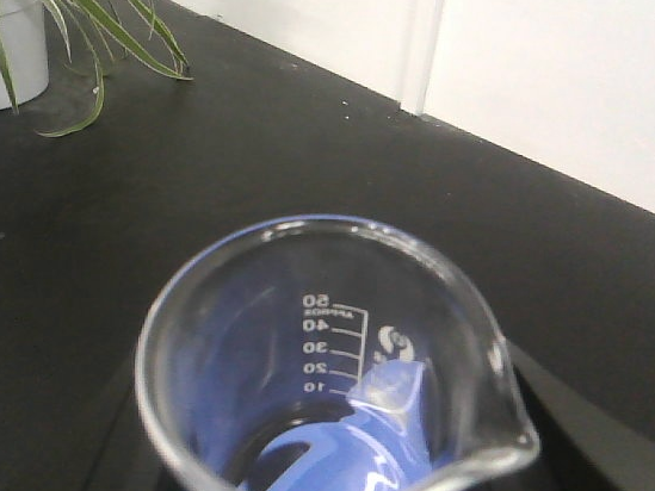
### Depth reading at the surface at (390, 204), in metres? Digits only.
0.585

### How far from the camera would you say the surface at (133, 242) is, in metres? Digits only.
0.514

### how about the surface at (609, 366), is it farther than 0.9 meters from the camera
no

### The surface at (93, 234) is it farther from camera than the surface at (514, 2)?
no

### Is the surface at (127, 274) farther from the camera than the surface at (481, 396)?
yes

